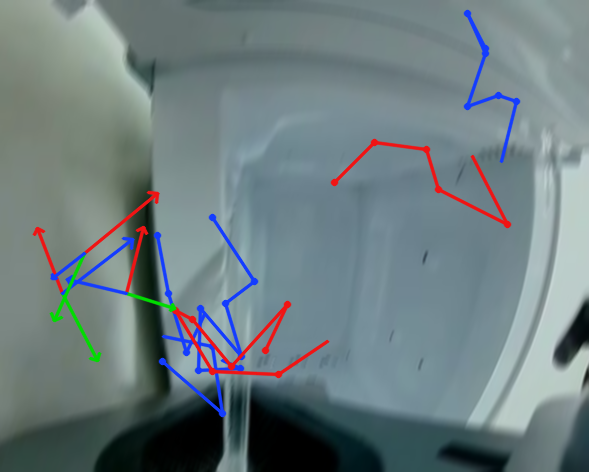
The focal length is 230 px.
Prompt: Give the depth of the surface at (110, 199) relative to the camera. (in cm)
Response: 7 cm.

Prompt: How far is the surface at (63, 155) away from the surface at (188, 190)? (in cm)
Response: I'd say 5 cm.

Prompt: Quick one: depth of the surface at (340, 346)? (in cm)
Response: 35 cm, roughly.

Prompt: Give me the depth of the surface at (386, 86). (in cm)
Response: I'd say 9 cm.

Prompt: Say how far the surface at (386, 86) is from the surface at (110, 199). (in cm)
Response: roughly 12 cm

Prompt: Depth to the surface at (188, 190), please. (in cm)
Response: Estimated at 8 cm.

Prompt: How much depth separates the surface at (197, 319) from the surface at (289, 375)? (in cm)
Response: The gap is 21 cm.

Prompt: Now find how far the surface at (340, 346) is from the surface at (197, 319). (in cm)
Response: roughly 33 cm

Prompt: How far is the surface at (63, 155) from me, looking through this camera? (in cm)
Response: It's about 5 cm away.

